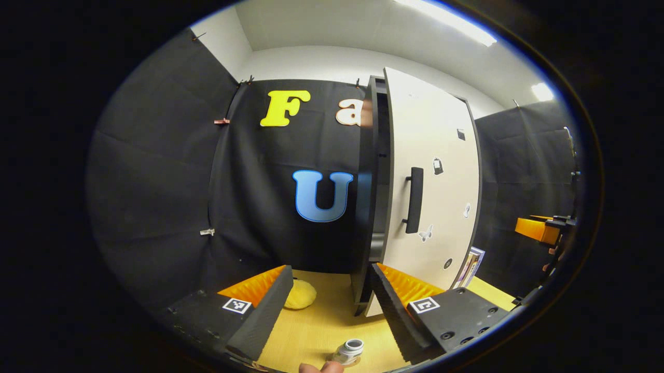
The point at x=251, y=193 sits 85.3 cm from the camera.
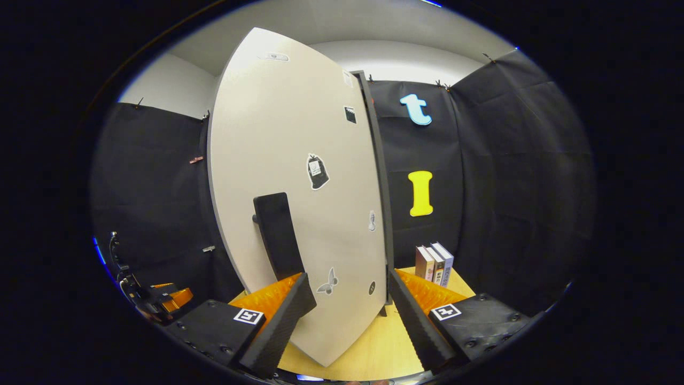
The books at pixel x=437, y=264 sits 47.3 cm from the camera.
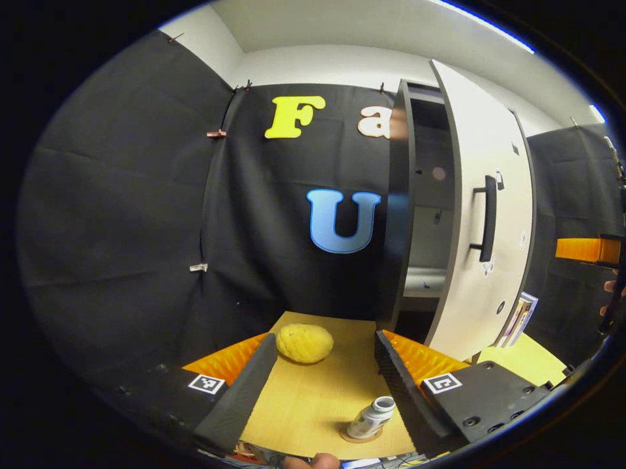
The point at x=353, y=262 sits 91.6 cm from the camera.
